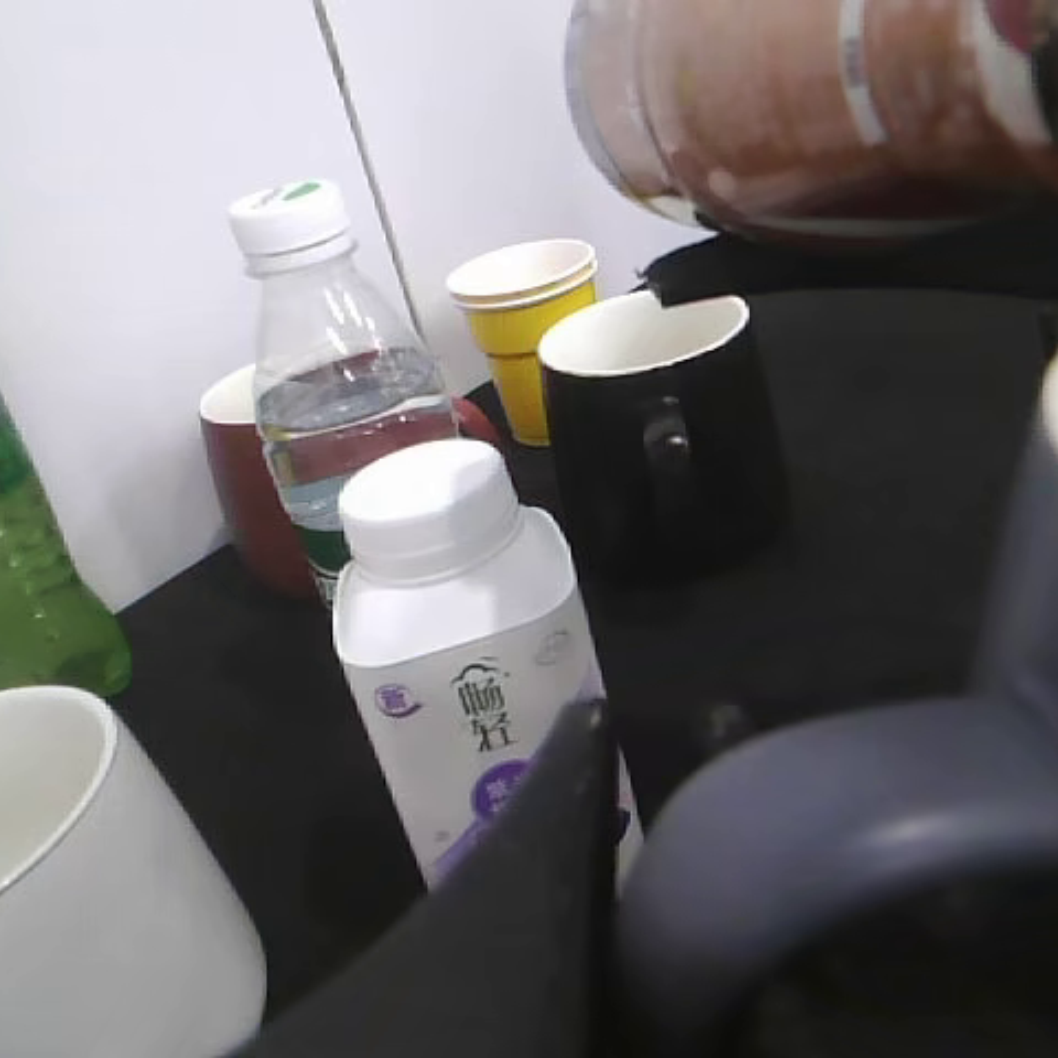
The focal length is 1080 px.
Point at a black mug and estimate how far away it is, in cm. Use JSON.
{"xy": [666, 452], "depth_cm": 35.2}
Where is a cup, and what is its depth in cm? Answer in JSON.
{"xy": [84, 926], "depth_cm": 21.5}
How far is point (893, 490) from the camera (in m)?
0.42
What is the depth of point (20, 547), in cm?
35.8
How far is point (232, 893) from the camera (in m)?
0.27
